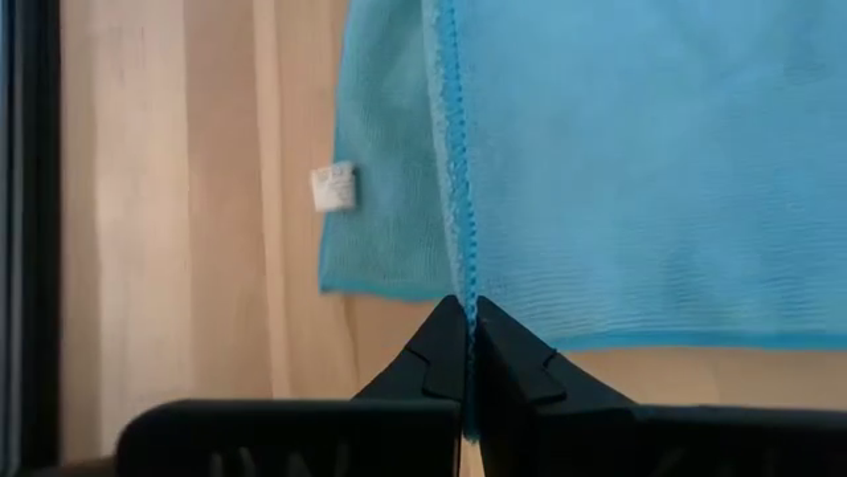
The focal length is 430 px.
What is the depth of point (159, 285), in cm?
23.2
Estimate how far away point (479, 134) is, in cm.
17.0
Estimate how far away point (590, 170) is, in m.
0.161
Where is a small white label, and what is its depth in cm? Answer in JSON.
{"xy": [335, 188], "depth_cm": 20.0}
